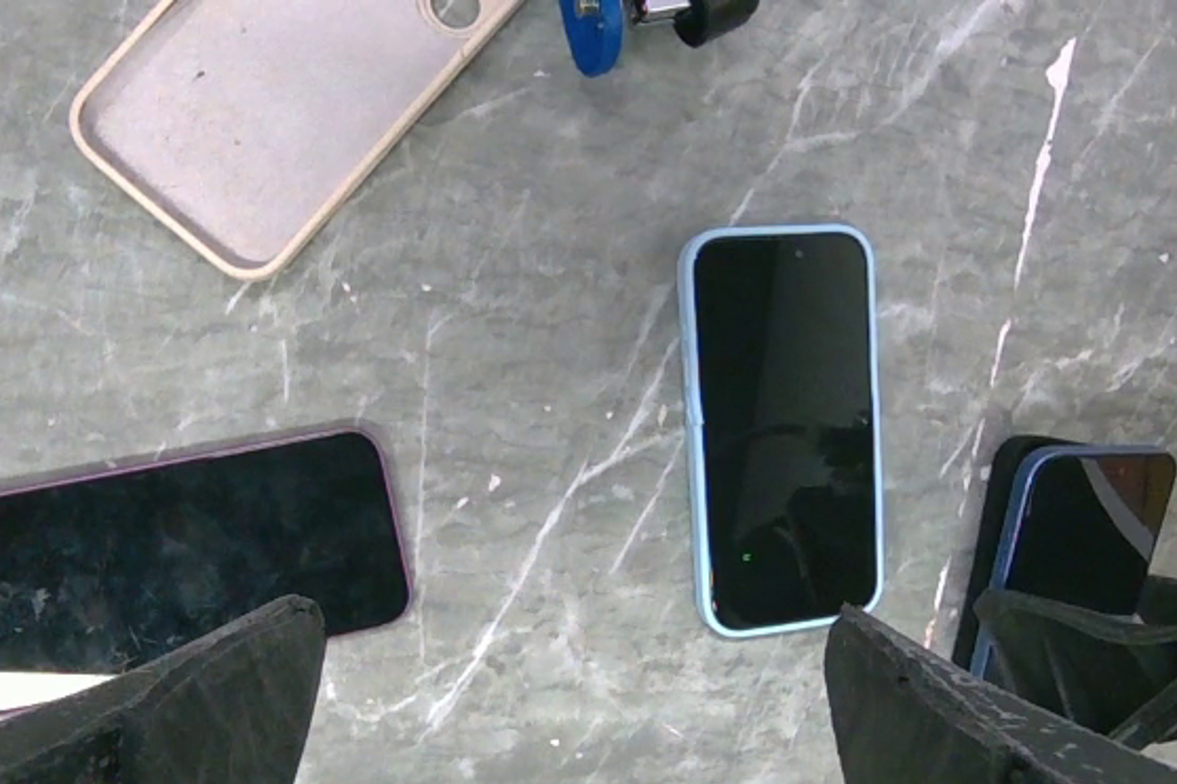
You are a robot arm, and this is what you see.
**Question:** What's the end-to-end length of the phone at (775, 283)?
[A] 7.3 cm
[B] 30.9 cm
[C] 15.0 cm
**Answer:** C

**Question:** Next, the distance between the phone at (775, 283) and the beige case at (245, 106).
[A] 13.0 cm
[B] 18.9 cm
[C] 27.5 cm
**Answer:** B

